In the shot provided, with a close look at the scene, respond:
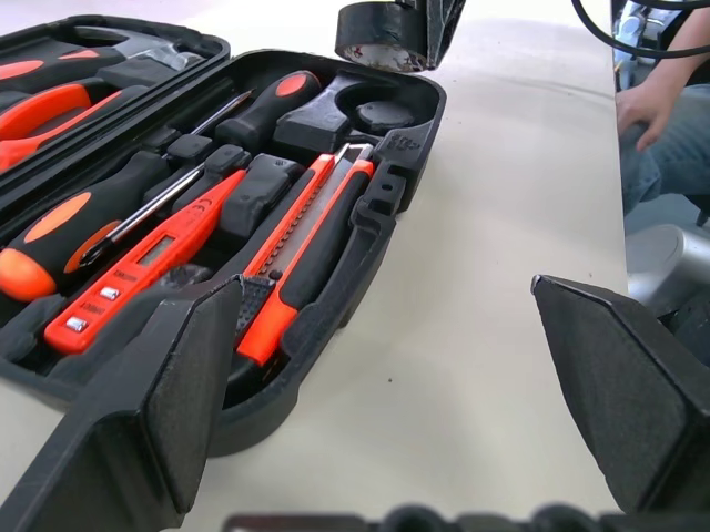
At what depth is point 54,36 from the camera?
308 mm

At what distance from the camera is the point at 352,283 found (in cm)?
15.3

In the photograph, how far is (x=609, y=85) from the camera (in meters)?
0.340

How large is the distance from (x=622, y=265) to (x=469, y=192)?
0.080 meters

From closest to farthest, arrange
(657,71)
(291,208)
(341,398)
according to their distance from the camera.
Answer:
(341,398), (291,208), (657,71)

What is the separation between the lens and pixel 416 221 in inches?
8.44

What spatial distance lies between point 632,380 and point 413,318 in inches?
4.15

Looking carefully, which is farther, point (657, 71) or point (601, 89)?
point (657, 71)

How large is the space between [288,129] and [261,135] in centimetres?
1.6

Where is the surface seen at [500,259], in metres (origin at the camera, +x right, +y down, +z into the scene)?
(0.065, -0.004, 0.197)

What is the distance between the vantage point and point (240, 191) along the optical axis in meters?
0.190

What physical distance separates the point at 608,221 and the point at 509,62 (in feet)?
0.668

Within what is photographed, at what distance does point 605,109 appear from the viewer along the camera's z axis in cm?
31.0

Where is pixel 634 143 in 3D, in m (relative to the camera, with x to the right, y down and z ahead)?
(0.469, -0.213, 0.736)

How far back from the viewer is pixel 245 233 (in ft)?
0.594

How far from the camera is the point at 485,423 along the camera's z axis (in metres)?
0.142

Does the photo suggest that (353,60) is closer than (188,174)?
No

